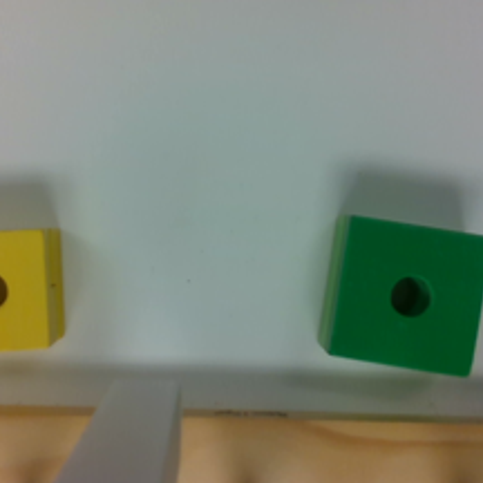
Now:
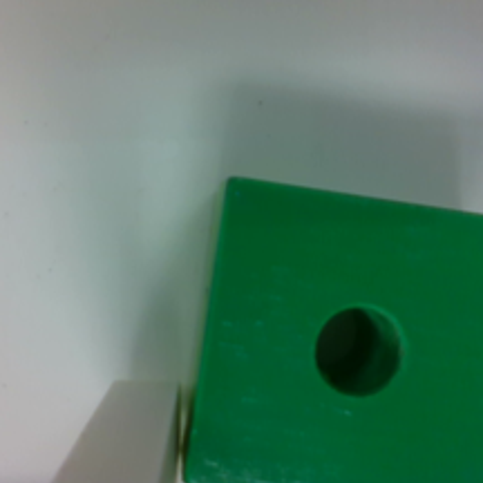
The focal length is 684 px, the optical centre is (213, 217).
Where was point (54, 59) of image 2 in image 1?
[255, 152]
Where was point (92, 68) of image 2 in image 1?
[273, 156]
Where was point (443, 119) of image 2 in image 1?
[455, 181]
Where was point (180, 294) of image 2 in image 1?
[317, 270]
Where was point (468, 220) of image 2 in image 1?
[463, 236]
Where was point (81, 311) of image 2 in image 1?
[268, 279]
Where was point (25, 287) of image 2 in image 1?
[240, 266]
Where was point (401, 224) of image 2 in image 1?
[431, 238]
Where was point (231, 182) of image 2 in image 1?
[352, 218]
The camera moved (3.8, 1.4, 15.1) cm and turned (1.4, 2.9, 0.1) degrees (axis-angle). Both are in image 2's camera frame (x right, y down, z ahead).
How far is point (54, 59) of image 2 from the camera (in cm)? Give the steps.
Match in image 1: (255, 152)
Lens distortion: small
With the camera's turn undone = (255, 152) rotated by (-1.4, -2.9, -0.1) degrees = (220, 169)
Parallax in x = 220 - 54 = 166 px
Pixels from centre = 220 - 213 = 7 px
Depth = (focal length * move right - pixels from centre * move ahead) / parallax = (684 * 3.8 - 7 * 15.1) / 166 = (2599.2 - 105.7) / 166 = 2493.5 / 166 = 15.0 cm
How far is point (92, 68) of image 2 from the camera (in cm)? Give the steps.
Match in image 1: (273, 156)
Lens distortion: small
With the camera's turn undone = (273, 156) rotated by (-1.4, -2.9, -0.1) degrees = (238, 173)
Parallax in x = 238 - 92 = 146 px
Pixels from centre = 238 - 213 = 25 px
Depth = (focal length * move right - pixels from centre * move ahead) / parallax = (684 * 3.8 - 25 * 15.1) / 146 = (2599.2 - 377.5) / 146 = 2221.7 / 146 = 15.2 cm
